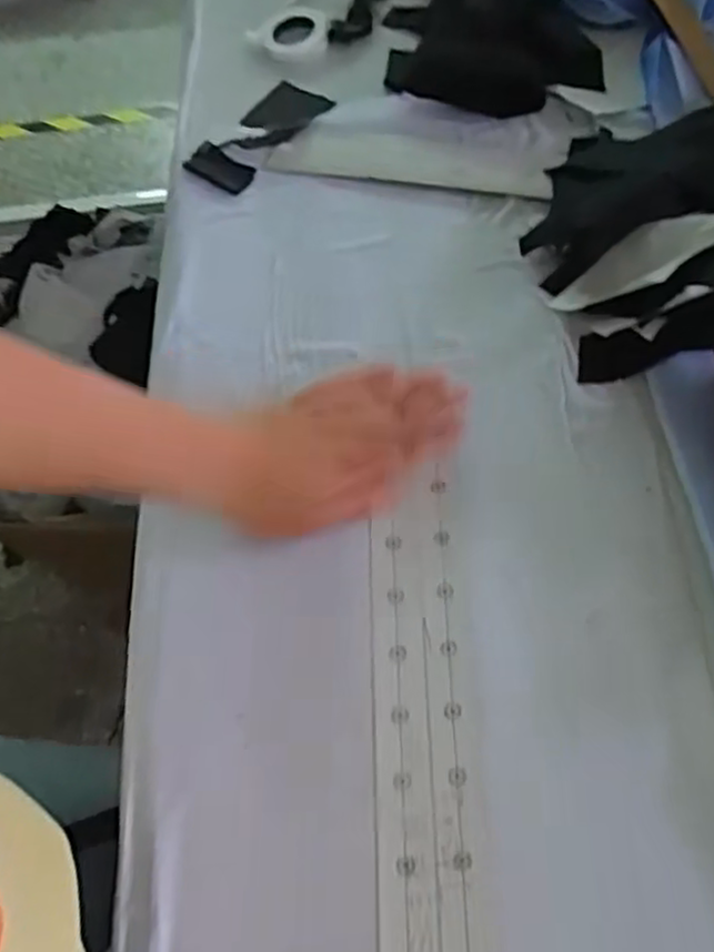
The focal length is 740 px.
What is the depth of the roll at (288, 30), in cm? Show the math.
Opposite edges: (247, 33), (328, 33)
Physical span ~ 7.2 cm
Apparent span = 328 - 247 = 81 px
Depth = focal length * physical span / apparent span = 740 * 7.2 / 81 = 65.8 cm
